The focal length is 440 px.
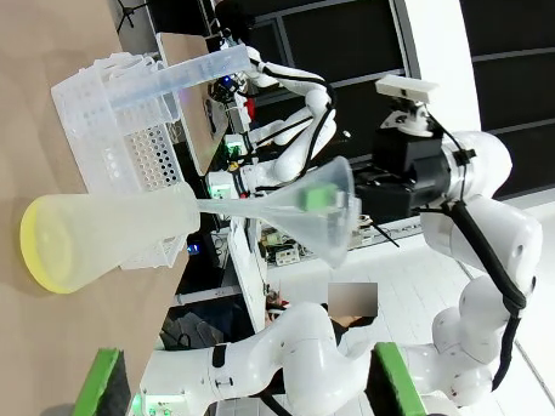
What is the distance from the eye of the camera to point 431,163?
0.465m

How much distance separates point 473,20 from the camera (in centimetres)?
396.6

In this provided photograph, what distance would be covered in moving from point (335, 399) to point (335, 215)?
0.466 m

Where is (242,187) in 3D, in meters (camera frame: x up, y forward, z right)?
(0.089, 1.874, -0.150)

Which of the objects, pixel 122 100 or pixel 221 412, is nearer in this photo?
pixel 122 100

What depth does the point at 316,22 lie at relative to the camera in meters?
4.092

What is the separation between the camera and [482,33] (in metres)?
4.023

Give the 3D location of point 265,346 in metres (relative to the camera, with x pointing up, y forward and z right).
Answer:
(-0.265, 0.815, -0.021)

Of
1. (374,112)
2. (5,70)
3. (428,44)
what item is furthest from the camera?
(374,112)

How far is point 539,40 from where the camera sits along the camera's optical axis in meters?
4.066

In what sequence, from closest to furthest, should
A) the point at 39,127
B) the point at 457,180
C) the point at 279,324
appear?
1. the point at 39,127
2. the point at 457,180
3. the point at 279,324

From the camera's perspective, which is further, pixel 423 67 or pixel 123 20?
pixel 423 67

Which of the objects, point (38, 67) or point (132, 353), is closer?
point (38, 67)

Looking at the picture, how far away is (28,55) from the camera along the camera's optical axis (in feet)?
1.446

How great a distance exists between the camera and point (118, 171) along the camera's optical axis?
1.700ft

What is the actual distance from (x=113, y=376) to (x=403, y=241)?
5.064m

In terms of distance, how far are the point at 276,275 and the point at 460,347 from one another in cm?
415.7

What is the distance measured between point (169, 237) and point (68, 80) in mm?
255

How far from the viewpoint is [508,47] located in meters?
4.087

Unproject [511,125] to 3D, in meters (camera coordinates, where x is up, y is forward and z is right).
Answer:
(0.951, 4.418, 2.636)

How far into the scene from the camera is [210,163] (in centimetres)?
195.3

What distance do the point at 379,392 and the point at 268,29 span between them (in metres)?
4.361

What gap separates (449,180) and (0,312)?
18.85 inches
